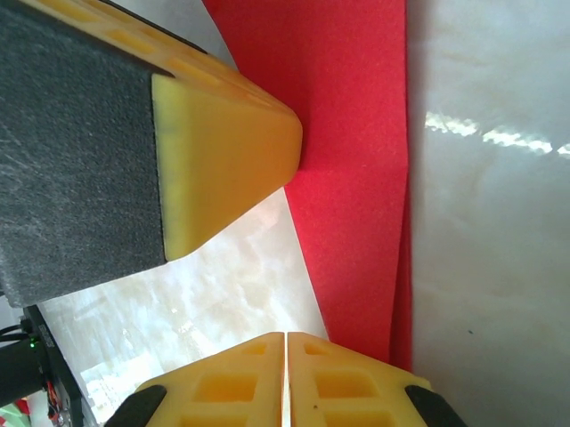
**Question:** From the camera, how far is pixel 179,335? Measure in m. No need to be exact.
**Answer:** 0.16 meters

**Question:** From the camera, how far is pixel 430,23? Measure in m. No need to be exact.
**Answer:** 0.06 meters

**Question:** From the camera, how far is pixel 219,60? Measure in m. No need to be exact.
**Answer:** 0.09 meters

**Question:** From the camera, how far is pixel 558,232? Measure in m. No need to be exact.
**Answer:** 0.05 meters

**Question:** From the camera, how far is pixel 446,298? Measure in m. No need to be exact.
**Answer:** 0.07 meters

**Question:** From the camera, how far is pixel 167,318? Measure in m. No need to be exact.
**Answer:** 0.16 meters

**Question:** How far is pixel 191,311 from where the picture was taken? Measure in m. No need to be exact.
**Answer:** 0.14 meters

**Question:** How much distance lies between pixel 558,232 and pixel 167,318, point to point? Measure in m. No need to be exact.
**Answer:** 0.15 meters

